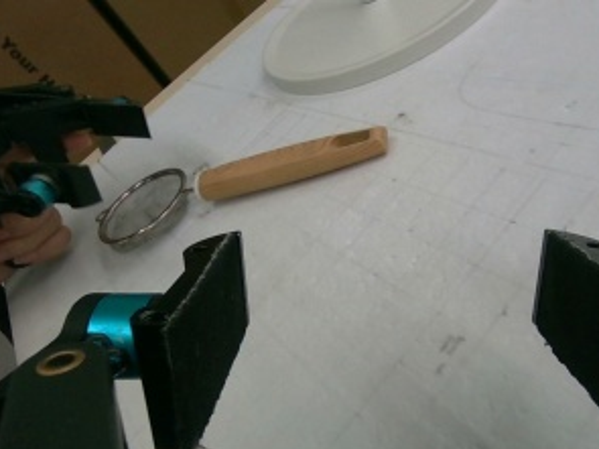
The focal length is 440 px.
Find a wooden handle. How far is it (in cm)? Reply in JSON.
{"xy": [281, 167], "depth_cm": 24.8}
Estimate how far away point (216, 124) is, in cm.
36.0
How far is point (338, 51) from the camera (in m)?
0.32
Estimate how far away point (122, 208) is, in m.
0.34
